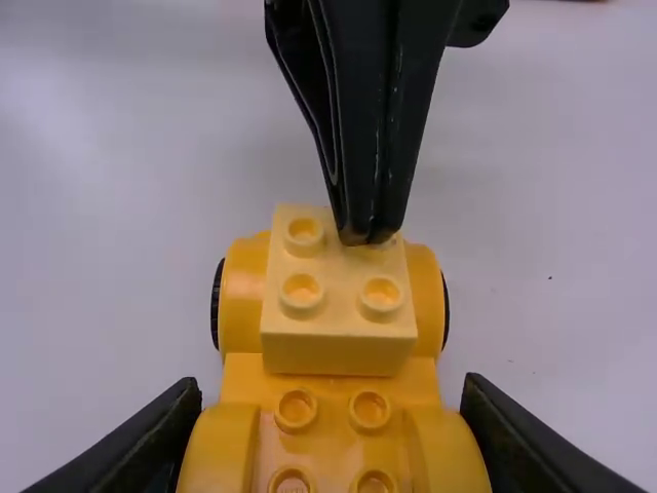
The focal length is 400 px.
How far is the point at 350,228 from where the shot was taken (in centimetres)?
8.6

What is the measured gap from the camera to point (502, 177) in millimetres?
184

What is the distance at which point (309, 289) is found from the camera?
89 mm

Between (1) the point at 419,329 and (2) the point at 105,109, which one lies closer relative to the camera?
(1) the point at 419,329

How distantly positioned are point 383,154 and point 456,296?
77 mm

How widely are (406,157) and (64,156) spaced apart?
0.167 m

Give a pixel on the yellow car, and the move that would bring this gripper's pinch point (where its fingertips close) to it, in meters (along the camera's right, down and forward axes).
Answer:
(334, 443), offset (0.000, 0.006, -0.010)

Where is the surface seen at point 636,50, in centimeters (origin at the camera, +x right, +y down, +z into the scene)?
(22.4, -14.6, 29.1)

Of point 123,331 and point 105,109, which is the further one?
point 105,109

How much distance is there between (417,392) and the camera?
0.094 m

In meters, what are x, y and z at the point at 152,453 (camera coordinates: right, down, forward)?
(-0.031, 0.035, 0.070)

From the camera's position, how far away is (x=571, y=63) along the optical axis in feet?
0.885

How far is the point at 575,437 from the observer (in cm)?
11.0

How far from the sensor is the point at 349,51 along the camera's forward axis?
0.238 feet

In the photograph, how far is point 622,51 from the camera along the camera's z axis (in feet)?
0.945

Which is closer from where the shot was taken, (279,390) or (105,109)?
(279,390)

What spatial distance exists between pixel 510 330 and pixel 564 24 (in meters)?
0.309

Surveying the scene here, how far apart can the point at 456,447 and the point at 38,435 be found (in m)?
0.103

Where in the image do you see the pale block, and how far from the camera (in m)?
[338,346], 0.086 m
